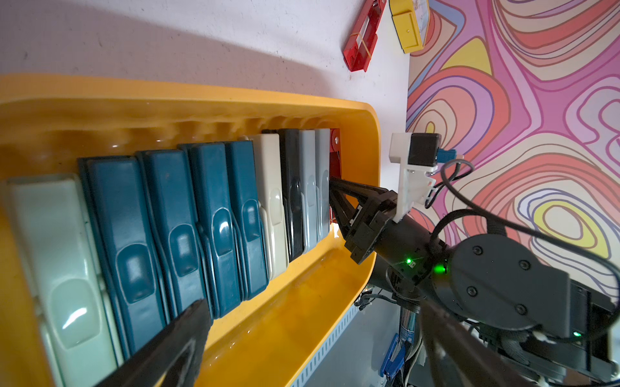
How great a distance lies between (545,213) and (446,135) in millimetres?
283

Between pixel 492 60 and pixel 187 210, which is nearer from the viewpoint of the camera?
pixel 187 210

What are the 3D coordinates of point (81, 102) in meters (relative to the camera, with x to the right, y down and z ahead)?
(-0.091, -0.033, 0.086)

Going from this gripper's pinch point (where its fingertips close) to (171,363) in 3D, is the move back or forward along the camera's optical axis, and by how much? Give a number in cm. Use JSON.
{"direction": "back", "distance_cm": 2.3}

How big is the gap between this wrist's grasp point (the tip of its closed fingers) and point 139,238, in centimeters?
11.3

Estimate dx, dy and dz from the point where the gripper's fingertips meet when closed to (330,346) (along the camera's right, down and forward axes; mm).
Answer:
(38, 227, 315)

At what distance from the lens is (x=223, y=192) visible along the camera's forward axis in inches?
6.68

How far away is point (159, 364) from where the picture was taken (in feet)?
0.218

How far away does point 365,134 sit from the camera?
303 mm

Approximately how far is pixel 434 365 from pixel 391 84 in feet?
1.698

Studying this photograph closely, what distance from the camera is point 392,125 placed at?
52.8cm

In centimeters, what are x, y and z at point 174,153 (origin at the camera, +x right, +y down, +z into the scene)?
(-9.0, -2.3, 14.3)

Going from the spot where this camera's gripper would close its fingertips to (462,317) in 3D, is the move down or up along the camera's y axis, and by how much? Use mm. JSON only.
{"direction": "down", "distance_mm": 51}

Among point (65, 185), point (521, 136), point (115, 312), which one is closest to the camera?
point (65, 185)

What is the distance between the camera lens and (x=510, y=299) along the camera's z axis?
15.2 cm

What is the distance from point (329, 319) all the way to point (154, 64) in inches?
11.43

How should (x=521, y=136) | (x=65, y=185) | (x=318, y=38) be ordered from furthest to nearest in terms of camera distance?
1. (x=521, y=136)
2. (x=318, y=38)
3. (x=65, y=185)

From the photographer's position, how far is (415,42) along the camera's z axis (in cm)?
49.3

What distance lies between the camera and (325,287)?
308 mm

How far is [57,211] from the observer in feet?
0.342

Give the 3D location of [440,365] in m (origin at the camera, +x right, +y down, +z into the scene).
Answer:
(0.049, 0.061, 0.081)

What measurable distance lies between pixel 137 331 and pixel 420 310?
0.166 meters

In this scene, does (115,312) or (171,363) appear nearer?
(171,363)

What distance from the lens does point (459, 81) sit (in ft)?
1.862

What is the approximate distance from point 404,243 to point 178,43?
268 mm

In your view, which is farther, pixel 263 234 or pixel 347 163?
pixel 347 163

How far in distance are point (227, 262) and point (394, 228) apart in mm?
177
